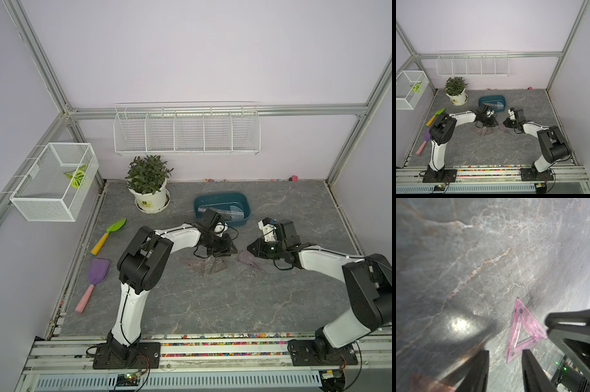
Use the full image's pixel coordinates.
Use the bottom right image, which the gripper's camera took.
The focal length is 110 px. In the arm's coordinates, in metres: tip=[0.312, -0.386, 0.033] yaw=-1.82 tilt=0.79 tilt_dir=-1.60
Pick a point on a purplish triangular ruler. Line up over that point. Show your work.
Purplish triangular ruler: pixel (523, 332)
Where the gripper would land: (493, 347)
Gap right in the picture ≈ 0.048 m
Gap up in the picture ≈ -0.009 m, ignoring height (the point only appears above the landing spot because of the viewpoint)
Picture right, in the arm's axes = (cos(yaw), sin(yaw)) = (cos(-1.82), sin(-1.82)) = (-0.247, -0.969)
Picture up, in the arm's axes = (-sin(yaw), cos(yaw)) = (0.969, -0.247)
Move = gap right · picture right + gap up · picture up = 0.048 · (-0.247, -0.969) + (-0.009) · (0.969, -0.247) = (-0.021, -0.044) m
New position = tip + move = (0.312, -0.386) + (-0.021, -0.044) = (0.291, -0.430) m
Length of the move = √((-0.021)² + (-0.044)²) = 0.049 m
Lined up already (within 0.02 m)? 0.049 ≥ 0.02, so no
